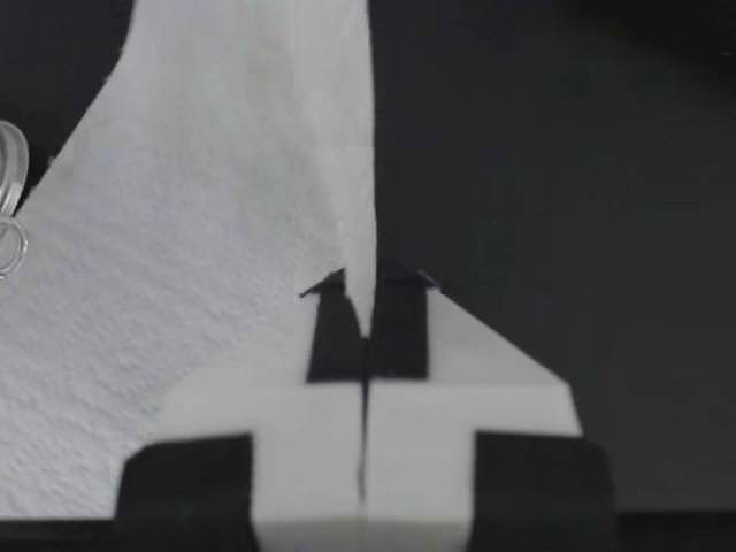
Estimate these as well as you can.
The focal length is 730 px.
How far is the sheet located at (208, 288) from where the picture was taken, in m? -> 0.192
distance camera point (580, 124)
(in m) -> 0.216
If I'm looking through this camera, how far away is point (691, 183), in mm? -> 216
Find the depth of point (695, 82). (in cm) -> 22.2
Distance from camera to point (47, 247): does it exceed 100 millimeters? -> yes
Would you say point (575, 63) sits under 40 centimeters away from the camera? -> yes
